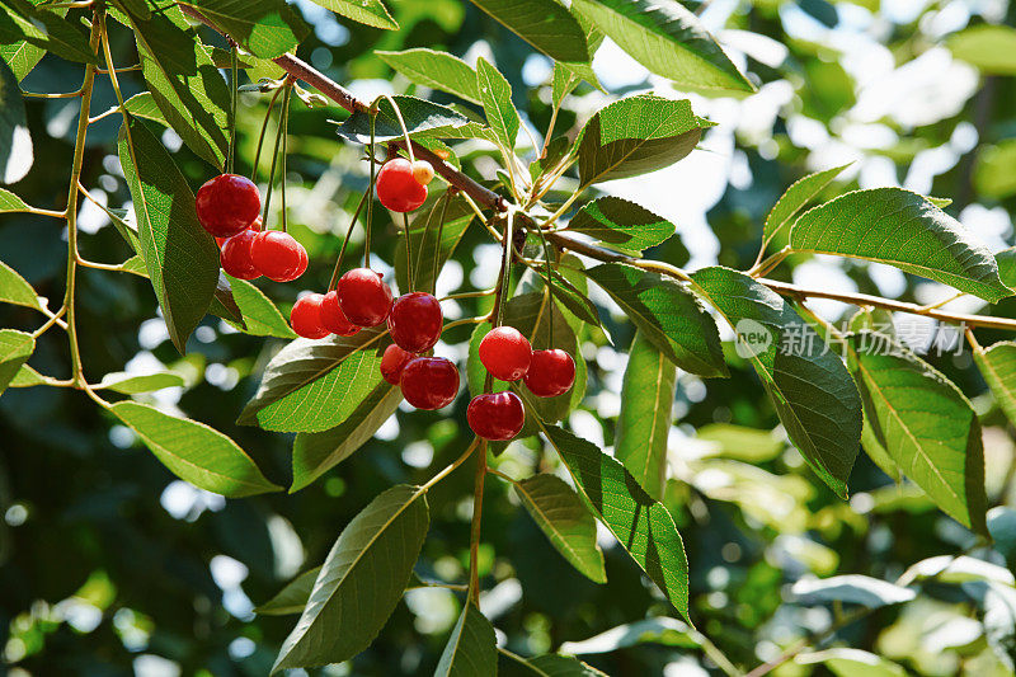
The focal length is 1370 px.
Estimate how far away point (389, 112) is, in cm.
41.9
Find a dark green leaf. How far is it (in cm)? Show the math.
Position in the image: (169, 234)
Opposite edges: (136, 120), (184, 348)
Apparent span = √((184 - 136)² + (348 - 120)²) = 233 px
Actual span ≈ 6.7 cm
Depth = focal length × actual span / apparent span = 1370 × 6.7 / 233 = 39.4 cm
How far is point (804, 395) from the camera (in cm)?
41.6
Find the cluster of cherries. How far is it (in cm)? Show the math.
Position in the image: (379, 305)
Opposite edges: (201, 188), (551, 396)
Apparent span = √((551 - 201)² + (396 - 188)²) = 407 px
Actual span ≈ 12.2 cm
Depth = focal length × actual span / apparent span = 1370 × 12.2 / 407 = 41.1 cm
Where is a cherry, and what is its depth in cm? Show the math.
Position in the image: (227, 205)
Opposite edges: (198, 220), (257, 188)
Apparent span = √((257 - 198)² + (220 - 188)²) = 67 px
Actual span ≈ 1.9 cm
Depth = focal length × actual span / apparent span = 1370 × 1.9 / 67 = 38.9 cm
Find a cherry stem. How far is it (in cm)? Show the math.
Position in the image: (346, 243)
Opposite edges: (329, 290), (365, 193)
Apparent span = √((365 - 329)² + (290 - 193)²) = 103 px
Actual span ≈ 3.3 cm
Depth = focal length × actual span / apparent span = 1370 × 3.3 / 103 = 43.9 cm
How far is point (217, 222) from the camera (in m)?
0.39
